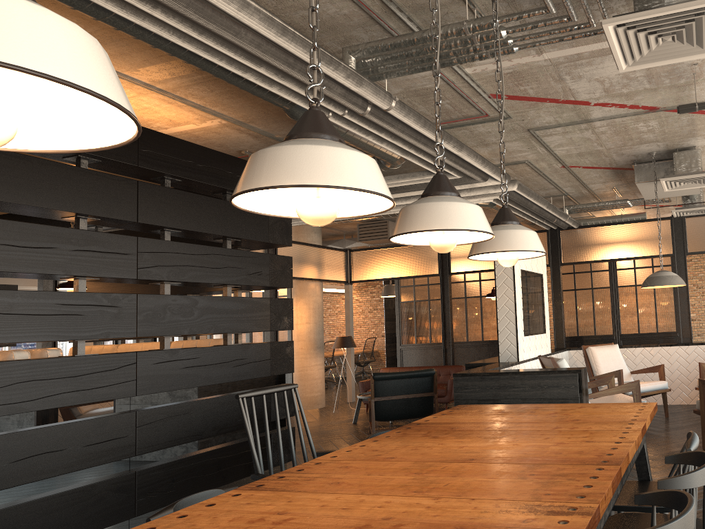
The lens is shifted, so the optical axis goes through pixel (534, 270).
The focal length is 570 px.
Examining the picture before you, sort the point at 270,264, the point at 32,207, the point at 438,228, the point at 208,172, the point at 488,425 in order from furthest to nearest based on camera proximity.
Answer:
the point at 270,264
the point at 208,172
the point at 32,207
the point at 488,425
the point at 438,228

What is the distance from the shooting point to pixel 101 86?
705mm

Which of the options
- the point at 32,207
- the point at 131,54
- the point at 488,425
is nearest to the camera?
the point at 488,425

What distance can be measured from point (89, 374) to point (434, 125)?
8.98ft

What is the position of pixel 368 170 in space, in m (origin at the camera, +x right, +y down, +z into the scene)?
(-0.37, -0.22, 1.28)

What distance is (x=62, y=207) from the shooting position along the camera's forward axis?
343cm

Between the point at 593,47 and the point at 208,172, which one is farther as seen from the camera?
the point at 208,172

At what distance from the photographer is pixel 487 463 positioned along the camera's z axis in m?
1.92

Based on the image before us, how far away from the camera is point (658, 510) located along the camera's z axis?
93.0 inches

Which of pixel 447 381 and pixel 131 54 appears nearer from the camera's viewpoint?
pixel 131 54

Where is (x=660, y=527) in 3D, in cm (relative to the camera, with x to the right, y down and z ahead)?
(32, 66, 146)

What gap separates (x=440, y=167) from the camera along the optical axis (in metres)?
2.00

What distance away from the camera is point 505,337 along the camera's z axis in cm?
626

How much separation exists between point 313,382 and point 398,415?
12.7 ft

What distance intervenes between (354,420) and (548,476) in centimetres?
671

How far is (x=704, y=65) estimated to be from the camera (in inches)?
170

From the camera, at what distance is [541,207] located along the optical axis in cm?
780

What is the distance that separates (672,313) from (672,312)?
0.02 m

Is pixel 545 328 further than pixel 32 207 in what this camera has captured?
Yes

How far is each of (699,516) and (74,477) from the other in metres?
3.78

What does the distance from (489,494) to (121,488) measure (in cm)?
332

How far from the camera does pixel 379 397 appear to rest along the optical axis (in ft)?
20.6

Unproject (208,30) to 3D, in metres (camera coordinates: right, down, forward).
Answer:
(-1.60, -1.18, 2.81)
